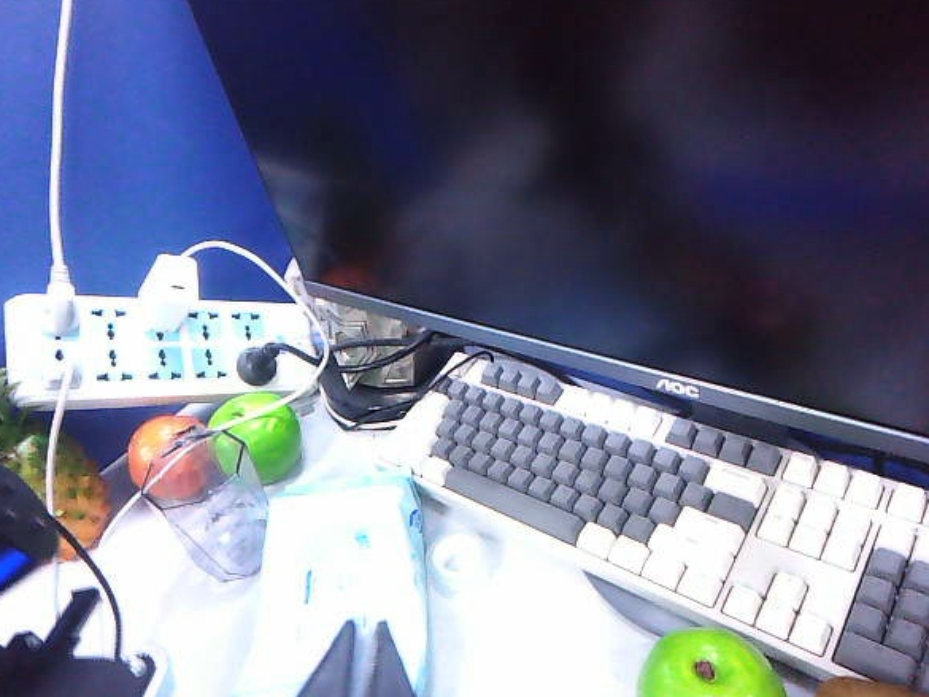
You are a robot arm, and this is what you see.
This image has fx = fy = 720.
Estimate the camera's range to the keyboard @ (x=661, y=512).
A) 24.2 cm
B) 49.1 cm
Answer: B) 49.1 cm
distance gripper fingertips→the light blue tissue pack @ (x=340, y=573)?
A) 44.2 cm
B) 21.9 cm
C) 89.1 cm
D) 179.5 cm
Answer: A) 44.2 cm
Should you shift left or right to be lined up with the keyboard @ (x=661, y=512)?
A) left
B) right
Answer: B) right
